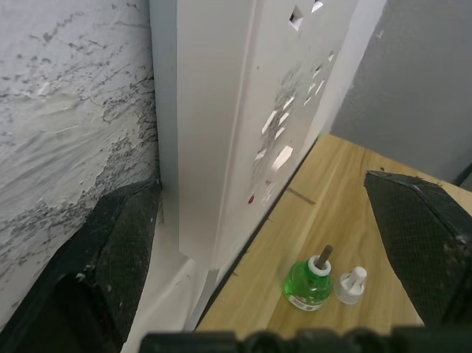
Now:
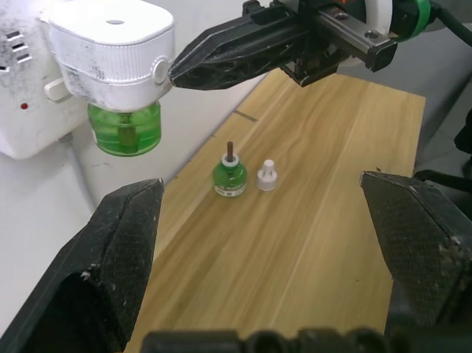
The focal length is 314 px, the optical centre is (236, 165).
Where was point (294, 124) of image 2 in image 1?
[356, 212]
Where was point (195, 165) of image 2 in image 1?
[254, 258]
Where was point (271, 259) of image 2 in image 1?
out of view
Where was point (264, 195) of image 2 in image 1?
[347, 310]
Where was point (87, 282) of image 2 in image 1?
on the gripper
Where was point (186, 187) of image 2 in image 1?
[248, 291]
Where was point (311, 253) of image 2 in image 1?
out of view
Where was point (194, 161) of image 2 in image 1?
[252, 253]
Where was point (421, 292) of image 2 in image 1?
on the gripper
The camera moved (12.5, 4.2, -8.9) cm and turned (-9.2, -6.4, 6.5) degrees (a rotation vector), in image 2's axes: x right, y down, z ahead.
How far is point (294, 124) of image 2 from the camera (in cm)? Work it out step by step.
Same point in image 1: (356, 212)
Lens distortion: small
Without the rotation = (356, 212) rotated by (9.2, 6.4, -6.5) degrees = (399, 146)
Parallax in x = 399 - 294 = 105 px
Pixels from centre = 399 - 236 = 163 px
Depth = (focal length * move right - pixels from centre * move ahead) / parallax = (314 * 12.5 - 163 * (-8.9)) / 105 = (3925 - (-1450.7)) / 105 = 5375.7 / 105 = 51.2 cm
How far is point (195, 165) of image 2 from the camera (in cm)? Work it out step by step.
Same point in image 1: (254, 258)
Lens distortion: small
Without the rotation = (254, 258) rotated by (9.2, 6.4, -6.5) degrees = (296, 202)
Parallax in x = 296 - 195 = 101 px
Pixels from centre = 296 - 236 = 60 px
Depth = (focal length * move right - pixels from centre * move ahead) / parallax = (314 * 12.5 - 60 * (-8.9)) / 101 = (3925 - (-534)) / 101 = 4459 / 101 = 44.1 cm
